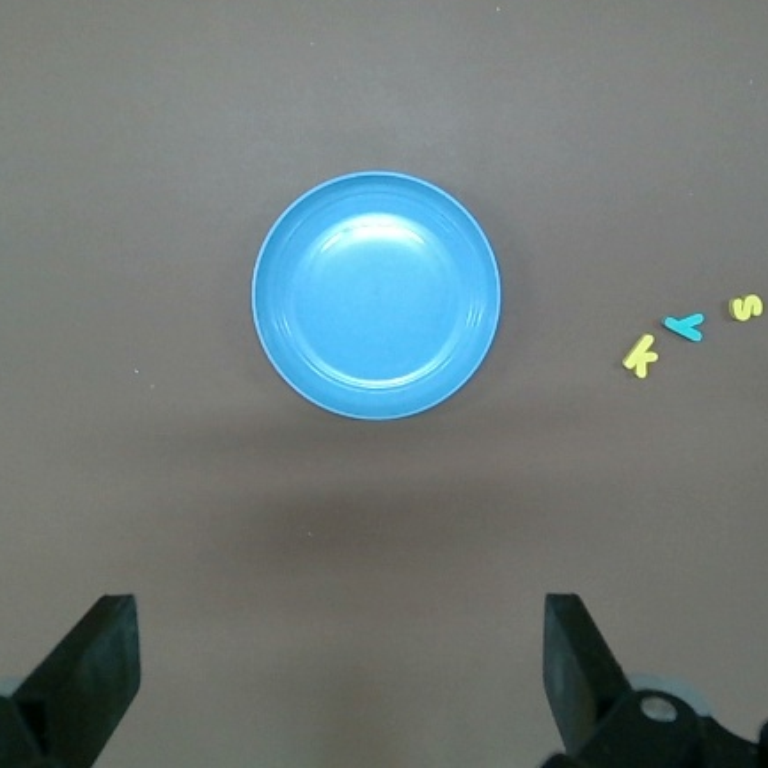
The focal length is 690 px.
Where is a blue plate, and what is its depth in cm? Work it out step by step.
Location: (375, 288)
Edges: (252, 296), (499, 296)
Size in the image = 499 - 252 = 247 px
True size ≈ 19.7 cm
Distance = focal length · true size / size in the image = 690 · 19.7 / 247 = 55.0 cm
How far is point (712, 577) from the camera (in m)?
0.609
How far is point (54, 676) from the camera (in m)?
0.116
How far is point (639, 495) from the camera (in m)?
0.598
